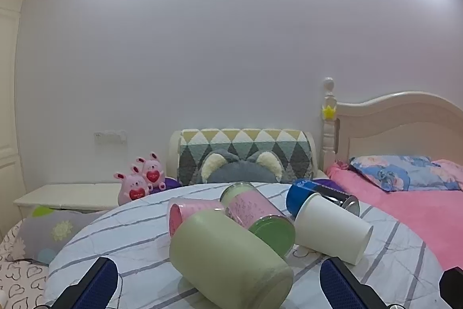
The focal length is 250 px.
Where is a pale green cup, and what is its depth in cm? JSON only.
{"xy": [229, 268], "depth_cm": 18.7}
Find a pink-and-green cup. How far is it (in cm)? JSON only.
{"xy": [261, 219], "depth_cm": 26.3}
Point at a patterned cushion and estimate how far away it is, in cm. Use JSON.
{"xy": [247, 153], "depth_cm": 116.0}
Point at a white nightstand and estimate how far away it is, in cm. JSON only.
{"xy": [71, 197], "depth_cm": 127.6}
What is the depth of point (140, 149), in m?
1.409
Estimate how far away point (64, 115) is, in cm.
137.5
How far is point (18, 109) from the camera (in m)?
1.378
